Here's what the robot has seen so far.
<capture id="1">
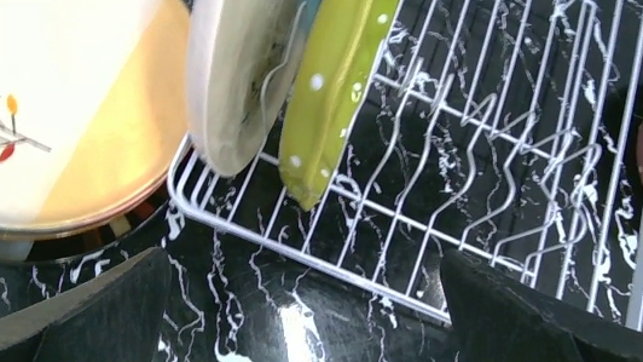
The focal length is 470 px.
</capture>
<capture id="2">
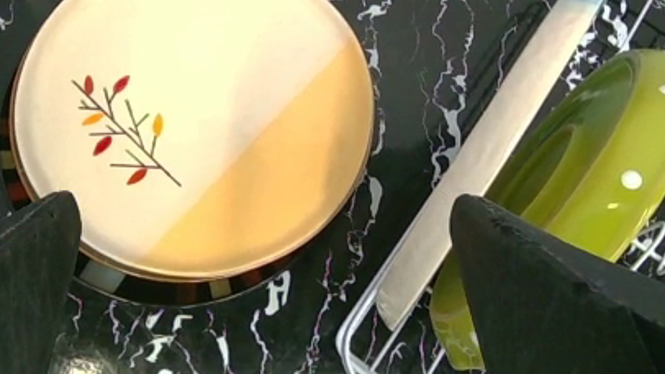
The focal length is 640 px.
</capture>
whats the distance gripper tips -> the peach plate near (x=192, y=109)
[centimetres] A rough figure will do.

24

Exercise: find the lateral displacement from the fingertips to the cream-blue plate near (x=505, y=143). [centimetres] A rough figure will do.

right 8

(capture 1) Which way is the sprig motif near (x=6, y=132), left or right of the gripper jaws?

left

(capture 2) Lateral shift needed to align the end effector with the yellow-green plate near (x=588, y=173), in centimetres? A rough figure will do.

right 12

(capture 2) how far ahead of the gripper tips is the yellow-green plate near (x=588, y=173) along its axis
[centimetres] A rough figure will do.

7

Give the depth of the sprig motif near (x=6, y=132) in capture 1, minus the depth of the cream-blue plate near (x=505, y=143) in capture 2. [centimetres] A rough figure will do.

6

